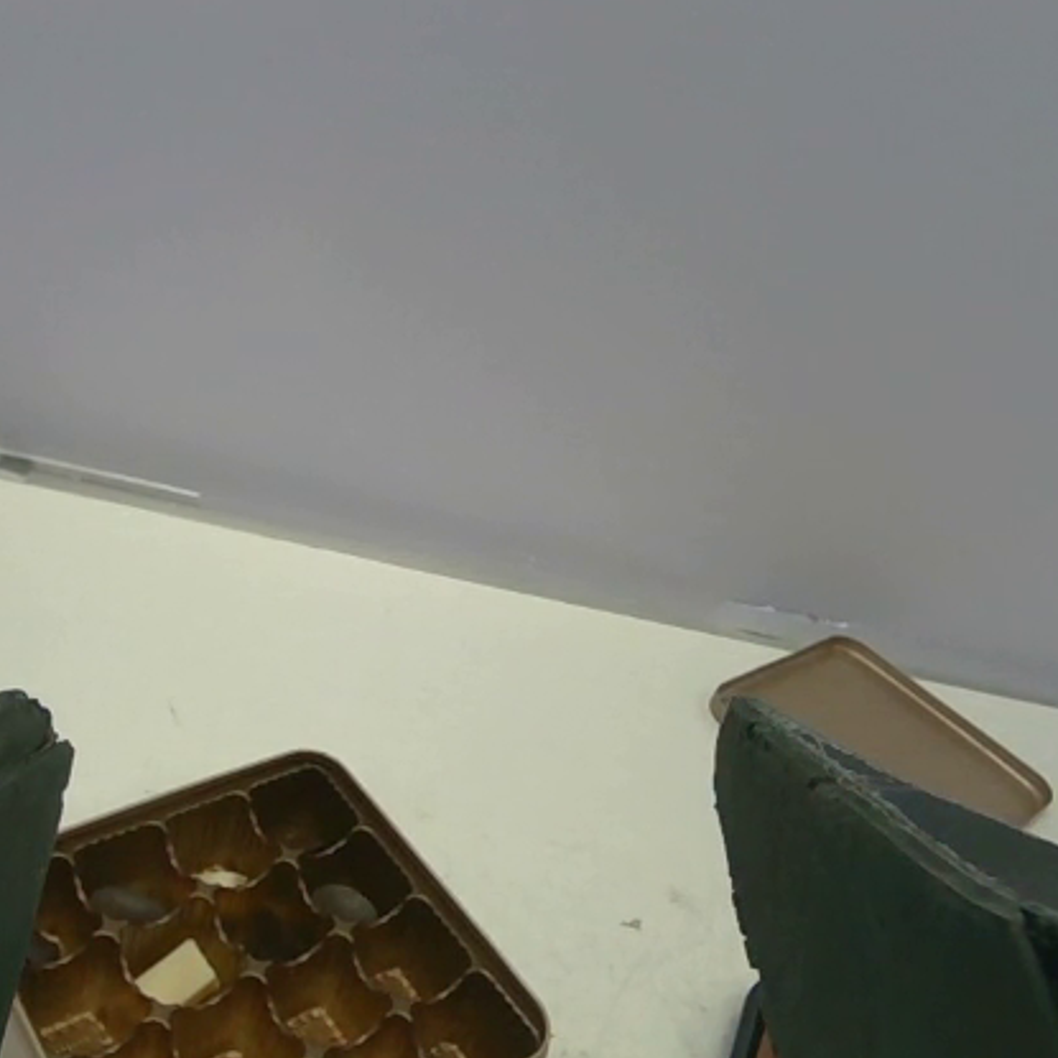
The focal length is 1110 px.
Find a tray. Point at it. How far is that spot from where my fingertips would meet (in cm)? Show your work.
Where the fingertips would meet: pixel (376, 716), depth ≈ 14.9 cm
Tray: pixel (837, 689), depth ≈ 80.2 cm
Forward = object depth - fingertip depth = 80.2 - 14.9 = 65.3 cm
Right of the fingertips ≈ 31.3 cm
Down from the fingertips ≈ 5.5 cm
Distance = sqrt(forward^2 + right^2 + down^2) = sqrt(65.3^2 + 31.3^2 + 5.5^2) = 72.6 cm
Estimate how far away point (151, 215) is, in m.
0.683
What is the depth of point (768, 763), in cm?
12.5
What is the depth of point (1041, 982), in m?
0.070
